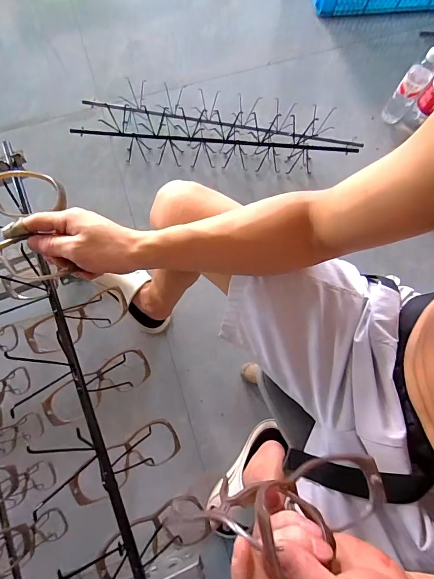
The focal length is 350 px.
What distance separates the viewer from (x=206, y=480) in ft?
2.383

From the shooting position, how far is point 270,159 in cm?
93.8

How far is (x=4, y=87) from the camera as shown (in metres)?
0.926

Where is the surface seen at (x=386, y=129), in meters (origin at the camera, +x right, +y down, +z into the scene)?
(0.494, -0.467, 1.024)

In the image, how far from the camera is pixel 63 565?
58.7 centimetres

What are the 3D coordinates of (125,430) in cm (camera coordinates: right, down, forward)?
(-18.9, 29.0, 71.3)

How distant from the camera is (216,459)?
74.4 cm

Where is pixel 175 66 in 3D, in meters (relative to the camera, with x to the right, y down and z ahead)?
(-0.125, -0.662, 1.014)

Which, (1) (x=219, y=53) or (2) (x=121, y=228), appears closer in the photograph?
(2) (x=121, y=228)

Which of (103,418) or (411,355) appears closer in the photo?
(411,355)

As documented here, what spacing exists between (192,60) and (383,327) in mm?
986

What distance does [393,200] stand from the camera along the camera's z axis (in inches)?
11.34

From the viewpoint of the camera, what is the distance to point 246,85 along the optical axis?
1014 millimetres

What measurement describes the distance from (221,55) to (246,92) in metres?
0.165

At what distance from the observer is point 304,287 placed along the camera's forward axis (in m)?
0.456

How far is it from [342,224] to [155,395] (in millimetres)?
588

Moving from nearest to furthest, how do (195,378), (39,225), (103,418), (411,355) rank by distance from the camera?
(39,225)
(411,355)
(103,418)
(195,378)

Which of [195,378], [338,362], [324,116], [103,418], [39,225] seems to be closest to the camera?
[39,225]

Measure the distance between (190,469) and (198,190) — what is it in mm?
581

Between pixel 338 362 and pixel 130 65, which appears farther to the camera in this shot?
pixel 130 65

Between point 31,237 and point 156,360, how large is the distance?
513 millimetres

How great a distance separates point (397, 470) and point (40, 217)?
461mm

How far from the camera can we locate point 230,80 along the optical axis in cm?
100.5
